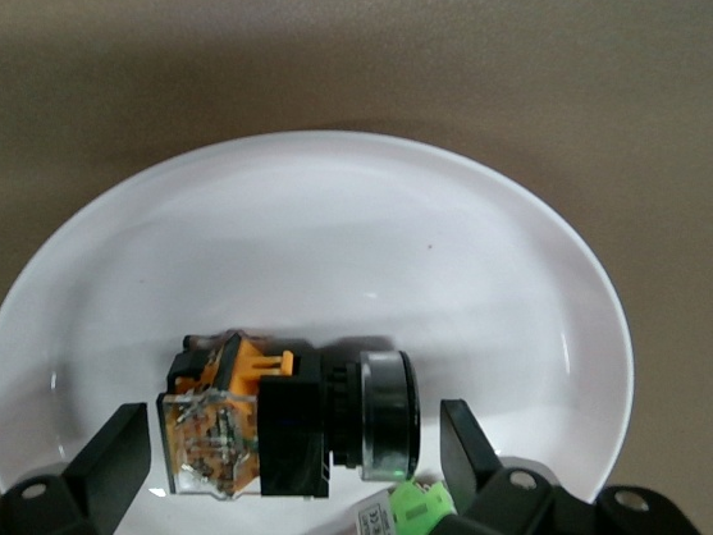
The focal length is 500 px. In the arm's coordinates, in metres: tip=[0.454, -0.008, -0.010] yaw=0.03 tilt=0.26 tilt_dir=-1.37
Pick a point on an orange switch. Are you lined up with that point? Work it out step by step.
Orange switch: at (286, 416)
Where the gripper would land: (294, 410)
Offset right in the picture ≈ -0.001 m
Offset up in the picture ≈ 0.025 m
Picture right, in the arm's axes = (cos(yaw), sin(yaw)) = (cos(0.03), sin(0.03)) = (1.000, 0.030)
Picture up, in the arm's axes = (-sin(yaw), cos(yaw)) = (-0.030, 1.000)
Move = offset right × picture right + offset up × picture up = -0.001 × (1.000, 0.030) + 0.025 × (-0.030, 1.000) = (-0.002, 0.025) m
Goal = tip + move = (0.454, -0.008) + (-0.002, 0.025) = (0.452, 0.017) m
Length of the move = √((-0.002)² + 0.025²) = 0.025 m
Lined up (within 0.02 m)? 0.025 ≥ 0.02, so no
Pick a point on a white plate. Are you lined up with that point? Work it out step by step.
White plate: at (324, 242)
Where the gripper would land: (294, 410)
Offset right in the picture ≈ 0.010 m
Offset up in the picture ≈ 0.062 m
Picture right, in the arm's axes = (cos(yaw), sin(yaw)) = (cos(0.03), sin(0.03)) = (1.000, 0.030)
Picture up, in the arm's axes = (-sin(yaw), cos(yaw)) = (-0.030, 1.000)
Move = offset right × picture right + offset up × picture up = 0.010 × (1.000, 0.030) + 0.062 × (-0.030, 1.000) = (0.008, 0.062) m
Goal = tip + move = (0.454, -0.008) + (0.008, 0.062) = (0.462, 0.054) m
Length of the move = √(0.008² + 0.062²) = 0.063 m
Lined up (within 0.02 m)? 0.063 ≥ 0.02, so no
